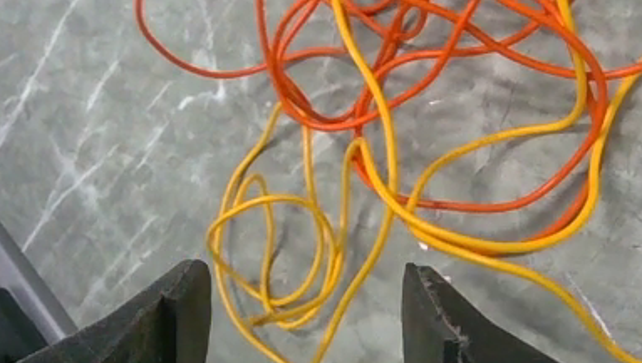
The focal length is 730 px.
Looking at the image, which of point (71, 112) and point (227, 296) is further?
point (71, 112)

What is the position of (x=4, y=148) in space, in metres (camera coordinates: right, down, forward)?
(-0.150, -0.016, 0.346)

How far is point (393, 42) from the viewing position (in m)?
0.192

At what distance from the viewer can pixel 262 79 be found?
231mm

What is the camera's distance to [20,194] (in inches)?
13.13

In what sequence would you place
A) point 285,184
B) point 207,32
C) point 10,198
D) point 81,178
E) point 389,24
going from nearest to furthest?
point 389,24
point 285,184
point 207,32
point 81,178
point 10,198

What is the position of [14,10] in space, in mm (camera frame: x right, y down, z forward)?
(-145, -81, 346)

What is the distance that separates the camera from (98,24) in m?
0.297

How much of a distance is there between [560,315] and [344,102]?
0.084m

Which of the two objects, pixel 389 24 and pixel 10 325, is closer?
pixel 389 24

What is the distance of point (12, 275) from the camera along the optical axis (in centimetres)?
33.0

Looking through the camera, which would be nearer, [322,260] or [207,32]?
[322,260]

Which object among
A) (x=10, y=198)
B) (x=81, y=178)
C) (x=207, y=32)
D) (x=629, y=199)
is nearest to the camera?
(x=629, y=199)

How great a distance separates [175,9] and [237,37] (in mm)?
37

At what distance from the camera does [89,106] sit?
0.977 feet

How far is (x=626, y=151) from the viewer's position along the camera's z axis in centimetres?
15.5

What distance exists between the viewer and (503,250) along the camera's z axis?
0.532 ft

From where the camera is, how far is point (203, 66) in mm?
251

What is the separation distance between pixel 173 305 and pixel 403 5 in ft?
0.343

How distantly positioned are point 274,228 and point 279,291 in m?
0.019

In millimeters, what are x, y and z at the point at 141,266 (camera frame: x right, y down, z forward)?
(-66, 32, 268)

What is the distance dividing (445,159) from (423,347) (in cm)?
7.7

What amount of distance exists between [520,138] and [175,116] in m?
0.133
